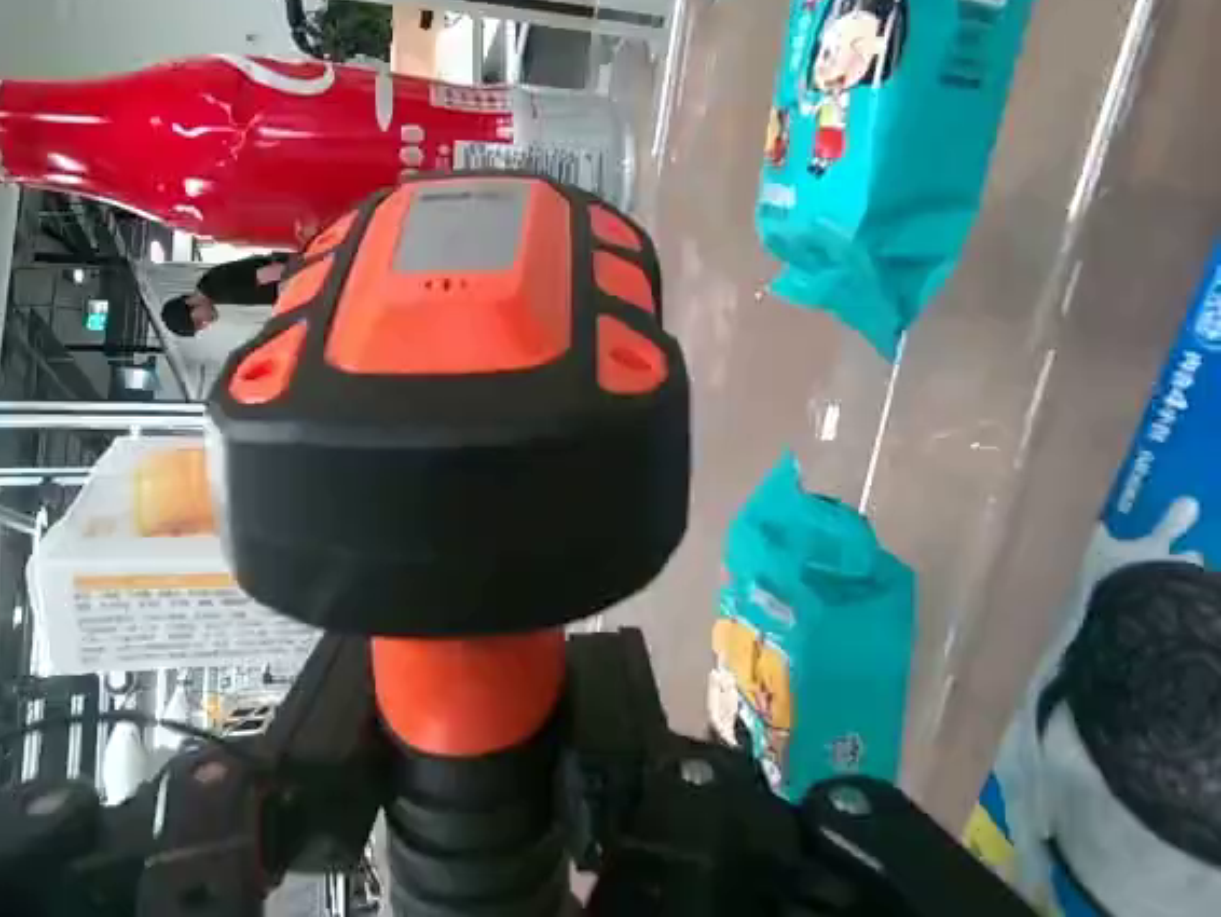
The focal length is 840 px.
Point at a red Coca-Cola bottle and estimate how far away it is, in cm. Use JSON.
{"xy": [231, 149], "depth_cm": 21.4}
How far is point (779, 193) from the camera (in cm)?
20.5
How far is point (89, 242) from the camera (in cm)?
560.1
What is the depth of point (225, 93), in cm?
21.4
